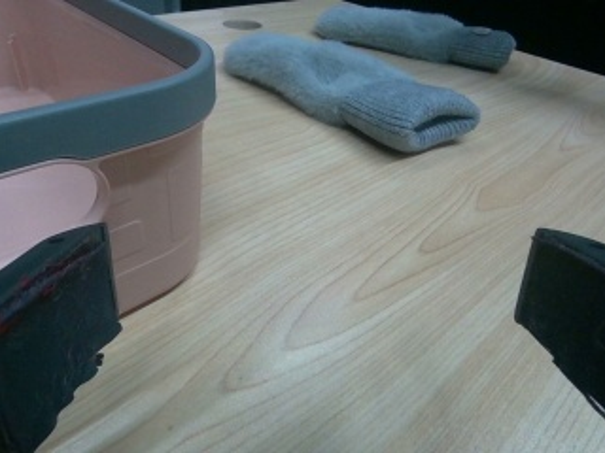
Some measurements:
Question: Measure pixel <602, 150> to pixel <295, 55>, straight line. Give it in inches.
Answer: 9.8 in

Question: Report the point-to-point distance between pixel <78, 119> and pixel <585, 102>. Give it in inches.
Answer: 18.0 in

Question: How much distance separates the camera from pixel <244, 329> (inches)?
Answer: 6.3 in

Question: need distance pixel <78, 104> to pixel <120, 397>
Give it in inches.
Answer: 3.7 in

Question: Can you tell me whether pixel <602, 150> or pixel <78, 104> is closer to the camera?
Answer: pixel <78, 104>

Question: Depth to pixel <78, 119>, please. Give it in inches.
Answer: 3.9 in

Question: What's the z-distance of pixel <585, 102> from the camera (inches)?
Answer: 16.0 in

